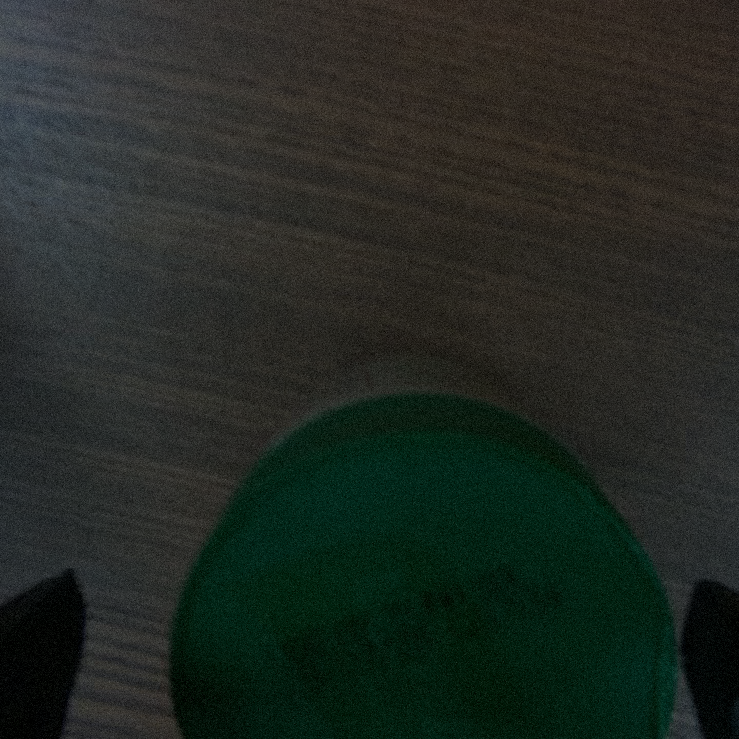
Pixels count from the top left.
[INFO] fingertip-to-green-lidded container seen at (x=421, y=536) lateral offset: right: 5 mm
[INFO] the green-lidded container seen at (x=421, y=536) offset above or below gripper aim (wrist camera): up: 18 mm
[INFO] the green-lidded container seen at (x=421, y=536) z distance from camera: 82 mm
